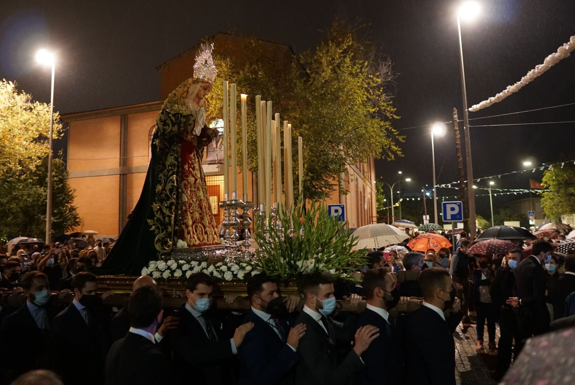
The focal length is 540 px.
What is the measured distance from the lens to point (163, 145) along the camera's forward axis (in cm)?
700

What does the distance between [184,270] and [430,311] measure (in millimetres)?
2894

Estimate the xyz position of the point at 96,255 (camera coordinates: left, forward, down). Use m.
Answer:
(4.52, 12.76, 1.48)

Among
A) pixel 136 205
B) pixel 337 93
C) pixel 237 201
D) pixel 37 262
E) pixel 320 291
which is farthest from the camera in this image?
pixel 337 93

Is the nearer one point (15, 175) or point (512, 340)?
point (512, 340)

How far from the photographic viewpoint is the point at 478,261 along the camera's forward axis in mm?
11359

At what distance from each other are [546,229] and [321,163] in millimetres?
16874

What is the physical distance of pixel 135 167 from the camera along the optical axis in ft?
114

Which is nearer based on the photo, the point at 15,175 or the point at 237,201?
the point at 237,201

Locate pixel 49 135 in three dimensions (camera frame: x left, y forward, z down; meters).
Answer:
(11.23, 25.55, -2.70)

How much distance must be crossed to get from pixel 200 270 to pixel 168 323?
5.01 ft

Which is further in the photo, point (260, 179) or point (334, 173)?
point (334, 173)

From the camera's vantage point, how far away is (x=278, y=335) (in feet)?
14.2

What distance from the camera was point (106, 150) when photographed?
3550 cm

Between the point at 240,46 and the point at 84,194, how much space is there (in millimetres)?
19239

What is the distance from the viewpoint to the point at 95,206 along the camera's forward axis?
35875 mm

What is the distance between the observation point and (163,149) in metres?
7.01

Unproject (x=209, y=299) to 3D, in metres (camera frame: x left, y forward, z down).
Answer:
(0.66, 4.55, 0.90)

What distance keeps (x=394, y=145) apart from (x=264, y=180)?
1631 cm

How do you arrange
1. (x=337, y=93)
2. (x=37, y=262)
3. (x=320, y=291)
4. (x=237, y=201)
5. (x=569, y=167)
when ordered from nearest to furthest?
(x=320, y=291), (x=237, y=201), (x=37, y=262), (x=337, y=93), (x=569, y=167)

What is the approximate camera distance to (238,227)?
611cm

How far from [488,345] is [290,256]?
6.95 m

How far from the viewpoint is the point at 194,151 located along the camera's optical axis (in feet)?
24.5
